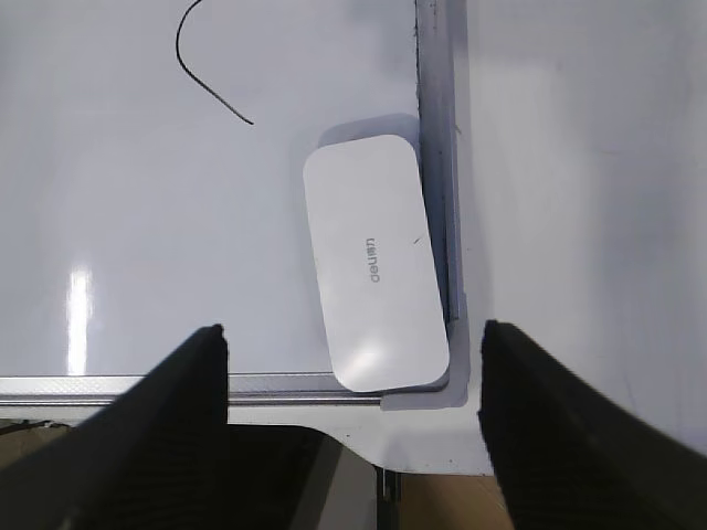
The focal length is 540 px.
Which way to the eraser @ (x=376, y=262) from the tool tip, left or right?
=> Right.
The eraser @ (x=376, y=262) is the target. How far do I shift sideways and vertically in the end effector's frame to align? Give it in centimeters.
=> Right 1.6 centimeters; down 5.2 centimeters.
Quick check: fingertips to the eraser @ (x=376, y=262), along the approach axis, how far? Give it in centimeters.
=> 15.4 centimeters.
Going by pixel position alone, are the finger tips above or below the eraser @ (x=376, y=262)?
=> Below.
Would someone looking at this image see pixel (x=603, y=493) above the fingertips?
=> No.
